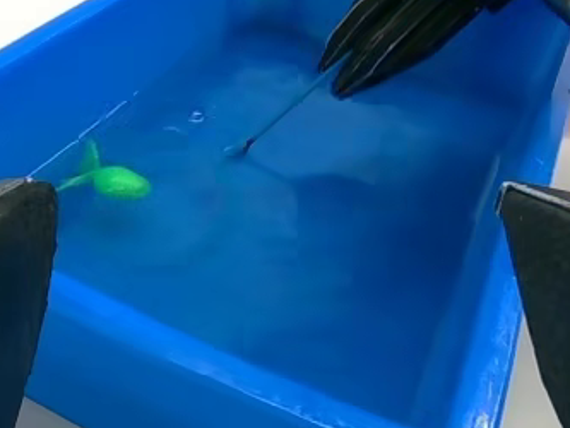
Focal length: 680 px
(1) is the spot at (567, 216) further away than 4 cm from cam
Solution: Yes.
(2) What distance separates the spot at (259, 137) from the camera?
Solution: About 32.5 cm.
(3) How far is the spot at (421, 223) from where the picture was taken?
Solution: About 29.2 cm.
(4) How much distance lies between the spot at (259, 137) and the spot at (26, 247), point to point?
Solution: About 24.8 cm.
